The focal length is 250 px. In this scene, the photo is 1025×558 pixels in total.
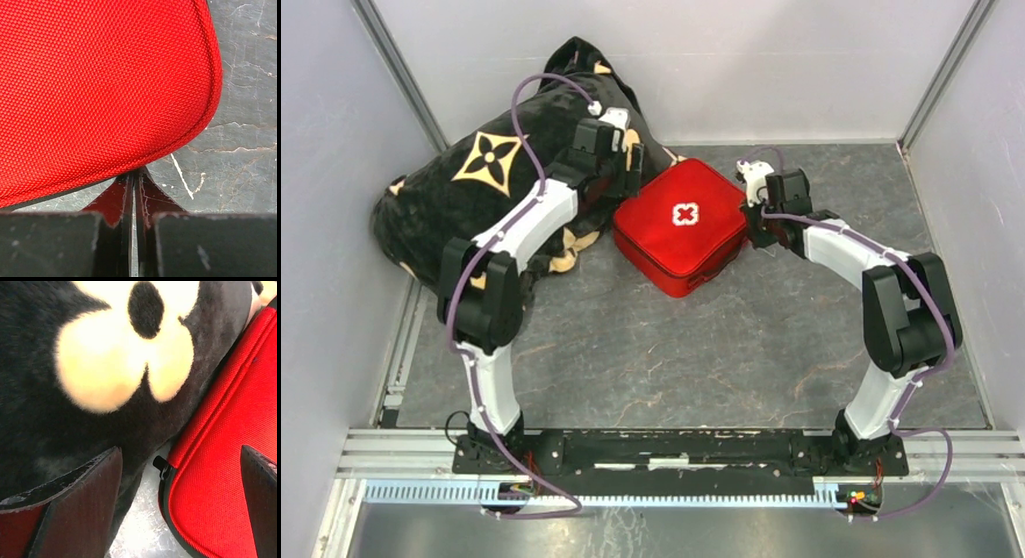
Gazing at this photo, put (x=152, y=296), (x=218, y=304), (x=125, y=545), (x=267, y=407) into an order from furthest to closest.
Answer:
(x=125, y=545)
(x=267, y=407)
(x=218, y=304)
(x=152, y=296)

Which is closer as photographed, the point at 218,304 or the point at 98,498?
the point at 98,498

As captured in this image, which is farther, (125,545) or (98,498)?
(125,545)

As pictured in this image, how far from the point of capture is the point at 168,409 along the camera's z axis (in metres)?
0.16

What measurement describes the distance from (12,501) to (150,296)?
0.330 feet

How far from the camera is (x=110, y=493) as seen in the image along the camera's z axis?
5.02 inches

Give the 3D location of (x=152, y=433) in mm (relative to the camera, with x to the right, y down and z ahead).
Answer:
(9, 9, 161)

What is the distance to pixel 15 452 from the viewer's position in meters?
0.11

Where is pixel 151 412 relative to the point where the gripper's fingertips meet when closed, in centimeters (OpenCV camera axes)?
(-1.7, -2.3, 0.1)

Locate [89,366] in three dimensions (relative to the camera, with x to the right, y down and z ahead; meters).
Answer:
(-0.021, -0.023, 0.113)

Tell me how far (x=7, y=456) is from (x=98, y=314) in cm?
6.8

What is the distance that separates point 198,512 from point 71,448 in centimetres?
11.7

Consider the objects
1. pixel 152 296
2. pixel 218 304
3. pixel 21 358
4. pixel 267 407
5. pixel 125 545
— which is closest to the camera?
pixel 21 358

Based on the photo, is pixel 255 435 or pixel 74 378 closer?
pixel 74 378

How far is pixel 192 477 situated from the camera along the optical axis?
192 millimetres

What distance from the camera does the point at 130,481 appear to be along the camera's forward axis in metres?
0.18

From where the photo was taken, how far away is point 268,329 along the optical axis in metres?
0.19

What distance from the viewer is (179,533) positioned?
0.625 feet

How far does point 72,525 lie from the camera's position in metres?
0.09

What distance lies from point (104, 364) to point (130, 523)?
223 millimetres

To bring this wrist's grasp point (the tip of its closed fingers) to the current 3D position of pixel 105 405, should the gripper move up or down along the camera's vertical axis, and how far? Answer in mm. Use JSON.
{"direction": "up", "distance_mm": 26}

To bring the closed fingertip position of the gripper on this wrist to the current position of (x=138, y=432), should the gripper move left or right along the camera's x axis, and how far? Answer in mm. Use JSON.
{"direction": "left", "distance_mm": 24}

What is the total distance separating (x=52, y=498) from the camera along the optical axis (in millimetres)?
81

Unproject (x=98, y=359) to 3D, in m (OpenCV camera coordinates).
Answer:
(-0.017, -0.026, 0.114)

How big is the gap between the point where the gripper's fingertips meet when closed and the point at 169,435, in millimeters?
36

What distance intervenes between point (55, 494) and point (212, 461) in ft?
0.44

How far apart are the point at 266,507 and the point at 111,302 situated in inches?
4.22
